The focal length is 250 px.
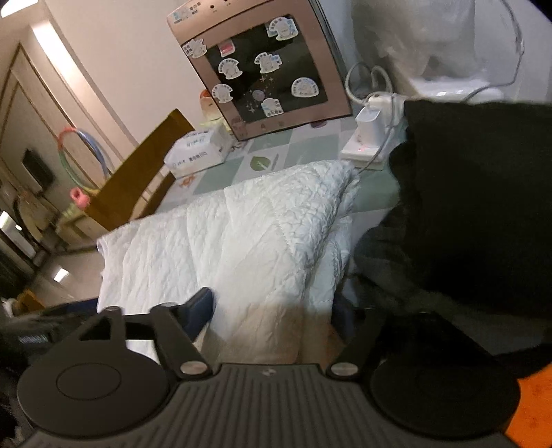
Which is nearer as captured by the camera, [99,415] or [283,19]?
[99,415]

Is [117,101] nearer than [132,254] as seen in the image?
No

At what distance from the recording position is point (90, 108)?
5.959ft

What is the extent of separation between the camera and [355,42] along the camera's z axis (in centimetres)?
48.7

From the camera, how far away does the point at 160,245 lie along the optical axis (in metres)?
0.181

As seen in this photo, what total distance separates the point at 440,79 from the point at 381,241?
32.0cm

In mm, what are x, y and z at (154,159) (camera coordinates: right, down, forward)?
(-301, -187, 611)

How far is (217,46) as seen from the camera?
0.398 metres

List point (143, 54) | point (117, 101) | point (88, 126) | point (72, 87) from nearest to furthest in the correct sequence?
point (143, 54) → point (117, 101) → point (72, 87) → point (88, 126)

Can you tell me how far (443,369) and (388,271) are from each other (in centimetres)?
7.8

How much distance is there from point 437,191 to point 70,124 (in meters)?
3.005

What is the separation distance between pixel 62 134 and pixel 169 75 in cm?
244.5

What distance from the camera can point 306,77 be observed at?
1.362 ft

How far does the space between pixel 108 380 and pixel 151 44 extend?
88.8 centimetres

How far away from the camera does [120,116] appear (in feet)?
2.738

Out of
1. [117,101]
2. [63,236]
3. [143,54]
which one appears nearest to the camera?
[143,54]

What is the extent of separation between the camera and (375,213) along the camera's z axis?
27.1 cm

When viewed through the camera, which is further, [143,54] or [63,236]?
[63,236]

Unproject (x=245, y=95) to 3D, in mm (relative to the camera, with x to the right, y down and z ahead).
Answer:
(-48, -278, 475)

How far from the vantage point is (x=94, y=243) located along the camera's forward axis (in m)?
2.855

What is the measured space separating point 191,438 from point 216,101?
572 mm

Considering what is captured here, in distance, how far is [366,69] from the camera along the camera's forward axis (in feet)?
1.613

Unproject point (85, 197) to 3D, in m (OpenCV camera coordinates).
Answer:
(-2.184, -0.402, 2.490)
